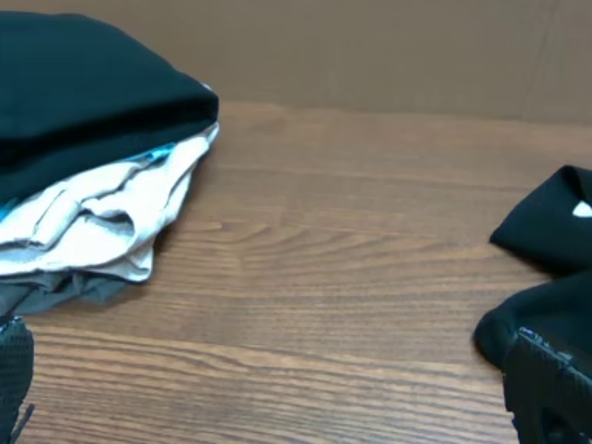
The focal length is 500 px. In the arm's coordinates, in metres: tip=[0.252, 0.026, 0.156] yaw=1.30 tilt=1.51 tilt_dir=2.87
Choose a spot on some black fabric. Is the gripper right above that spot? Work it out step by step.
Black fabric: at (50, 97)
Where the gripper would land: below the image
Gap right in the image ≈ -0.148 m
Gap up in the image ≈ 0.248 m
Image right, in the arm's axes = (cos(yaw), sin(yaw)) = (cos(1.30), sin(1.30)) = (0.267, 0.964)
Image up, in the arm's axes = (-sin(yaw), cos(yaw)) = (-0.964, 0.267)
Move = gap right × image right + gap up × image up = -0.148 × (0.267, 0.964) + 0.248 × (-0.964, 0.267) = (-0.279, -0.076) m
New position = tip + move = (0.252, 0.026) + (-0.279, -0.076) = (-0.027, -0.050) m
Distance to move = √((-0.279)² + (-0.076)²) = 0.289 m
Lined up (within 0.02 m)? 0.289 ≥ 0.02, so no
